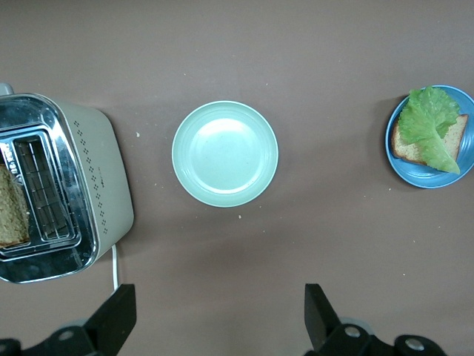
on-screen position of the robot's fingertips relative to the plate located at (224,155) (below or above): below
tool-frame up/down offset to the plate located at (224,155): up by 7.7 cm
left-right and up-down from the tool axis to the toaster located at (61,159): left by 22.0 cm, up by 7.3 cm
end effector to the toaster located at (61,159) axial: 21.2 cm
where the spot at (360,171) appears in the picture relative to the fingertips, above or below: above
